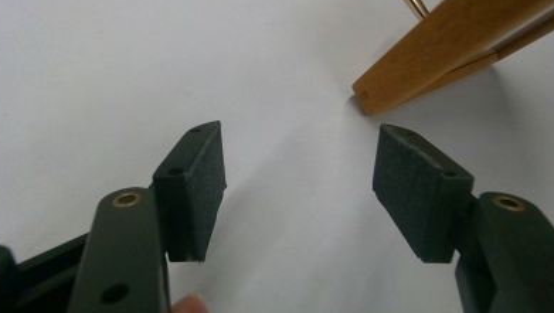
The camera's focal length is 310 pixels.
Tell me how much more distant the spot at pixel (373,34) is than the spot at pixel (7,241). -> ~9.3 centimeters
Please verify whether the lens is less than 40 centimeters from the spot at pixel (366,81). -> Yes
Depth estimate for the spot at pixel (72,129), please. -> ~13.8 centimeters
